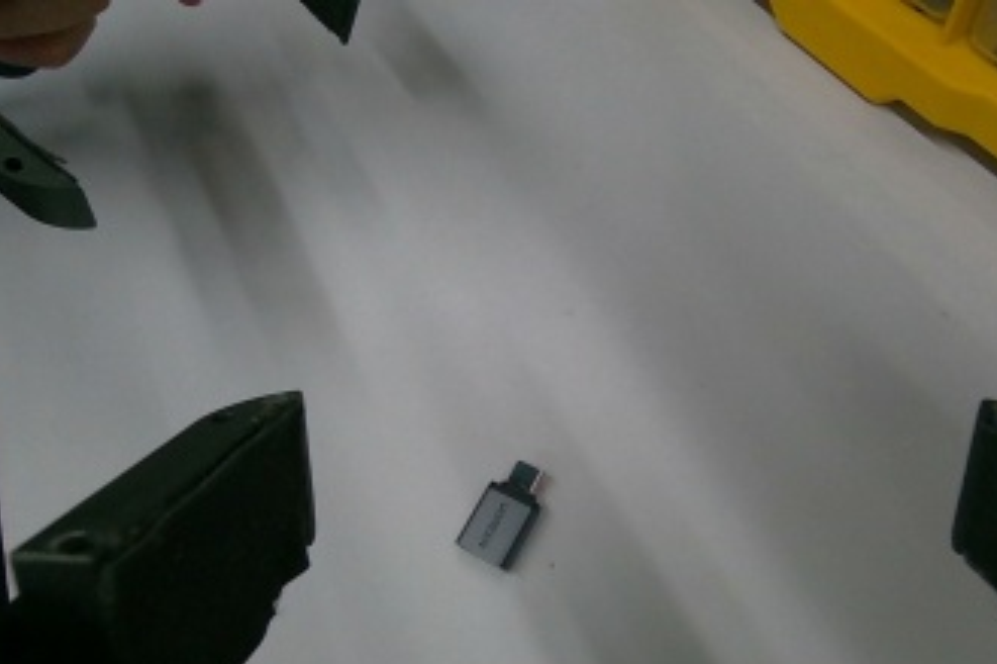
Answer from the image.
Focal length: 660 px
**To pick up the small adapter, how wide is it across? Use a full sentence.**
Edge to edge, the small adapter spans 1.4 centimeters.

